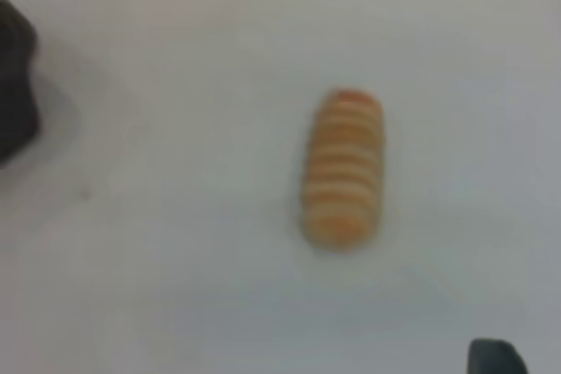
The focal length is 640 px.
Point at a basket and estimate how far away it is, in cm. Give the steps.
Pixel: (16, 84)
Edge pixels: (19, 12), (19, 150)
Span in the image = 150 - 12 = 138 px
Actual span: about 11.3 cm
Depth = focal length * actual span / span in the image = 640 * 11.3 / 138 = 52.4 cm
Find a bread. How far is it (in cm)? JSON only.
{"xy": [341, 171], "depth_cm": 50.0}
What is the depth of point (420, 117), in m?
0.582
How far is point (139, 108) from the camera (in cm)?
58.3
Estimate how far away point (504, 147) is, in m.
0.566
